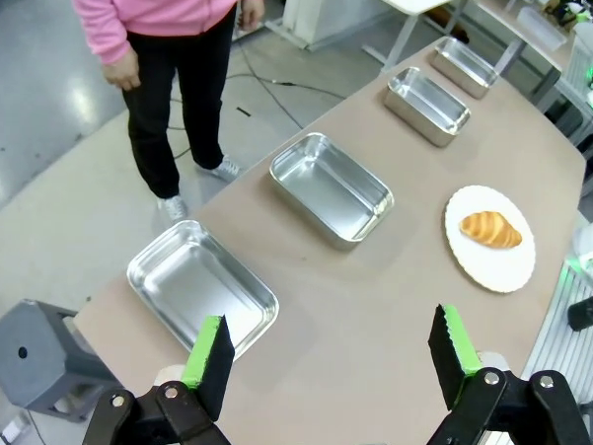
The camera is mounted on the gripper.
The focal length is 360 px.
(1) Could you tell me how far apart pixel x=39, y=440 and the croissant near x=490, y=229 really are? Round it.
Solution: approx 166 centimeters
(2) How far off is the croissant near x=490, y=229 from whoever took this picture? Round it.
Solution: Around 58 centimeters.
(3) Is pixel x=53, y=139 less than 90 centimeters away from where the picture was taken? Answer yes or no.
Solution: No.
